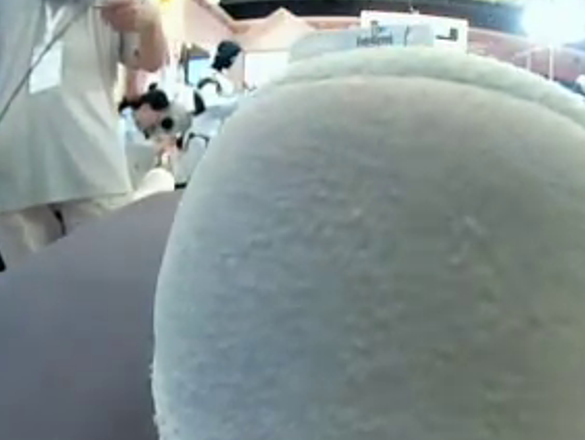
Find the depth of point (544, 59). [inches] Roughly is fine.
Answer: 211 in
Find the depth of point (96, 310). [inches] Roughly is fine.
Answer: 12 in
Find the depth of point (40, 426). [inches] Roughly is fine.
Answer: 7 in
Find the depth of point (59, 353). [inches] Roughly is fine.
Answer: 9 in
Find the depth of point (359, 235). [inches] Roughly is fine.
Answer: 2 in
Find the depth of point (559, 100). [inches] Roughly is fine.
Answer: 2 in
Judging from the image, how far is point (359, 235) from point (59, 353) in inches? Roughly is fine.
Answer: 10 in
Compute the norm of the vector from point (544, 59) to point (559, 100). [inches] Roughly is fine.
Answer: 268 in
